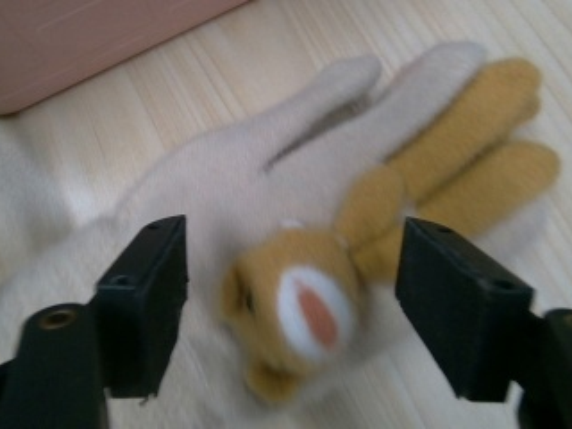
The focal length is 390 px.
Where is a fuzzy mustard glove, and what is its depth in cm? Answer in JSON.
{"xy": [462, 174], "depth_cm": 12.8}
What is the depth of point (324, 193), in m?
0.138
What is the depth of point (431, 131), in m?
0.141
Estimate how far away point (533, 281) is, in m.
0.150
